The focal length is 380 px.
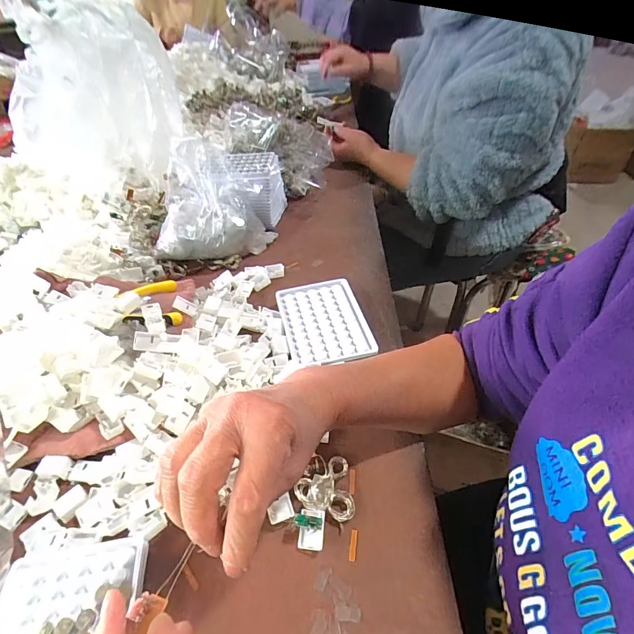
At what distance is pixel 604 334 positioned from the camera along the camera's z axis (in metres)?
0.214

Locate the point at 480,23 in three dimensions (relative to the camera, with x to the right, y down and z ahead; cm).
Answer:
(28.3, -51.0, 68.9)

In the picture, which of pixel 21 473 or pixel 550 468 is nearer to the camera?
pixel 550 468

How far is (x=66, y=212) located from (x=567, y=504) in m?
0.794

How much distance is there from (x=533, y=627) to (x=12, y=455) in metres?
0.424

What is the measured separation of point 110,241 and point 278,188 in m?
0.278

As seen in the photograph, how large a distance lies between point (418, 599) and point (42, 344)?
37.9 centimetres

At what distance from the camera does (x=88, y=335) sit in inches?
14.70

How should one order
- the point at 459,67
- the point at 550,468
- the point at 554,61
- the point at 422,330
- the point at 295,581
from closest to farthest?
the point at 550,468 → the point at 295,581 → the point at 554,61 → the point at 459,67 → the point at 422,330

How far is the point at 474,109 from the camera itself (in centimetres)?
66.9

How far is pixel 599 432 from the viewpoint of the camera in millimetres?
223

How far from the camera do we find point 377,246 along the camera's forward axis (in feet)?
1.980

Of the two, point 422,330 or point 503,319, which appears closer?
point 503,319

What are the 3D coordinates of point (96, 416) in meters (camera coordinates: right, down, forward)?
(-0.207, 0.094, 0.353)

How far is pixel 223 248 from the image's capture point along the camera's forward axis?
1.839 feet

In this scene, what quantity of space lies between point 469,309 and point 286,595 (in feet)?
3.151

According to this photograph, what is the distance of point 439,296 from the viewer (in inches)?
60.67

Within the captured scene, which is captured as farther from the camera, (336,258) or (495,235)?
(495,235)

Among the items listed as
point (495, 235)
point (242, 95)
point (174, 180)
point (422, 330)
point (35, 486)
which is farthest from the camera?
point (422, 330)

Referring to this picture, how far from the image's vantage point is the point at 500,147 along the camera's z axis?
2.209 ft

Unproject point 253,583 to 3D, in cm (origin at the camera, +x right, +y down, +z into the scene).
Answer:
(-4.6, 19.5, 27.6)

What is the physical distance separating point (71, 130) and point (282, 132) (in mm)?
361

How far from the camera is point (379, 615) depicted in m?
0.258
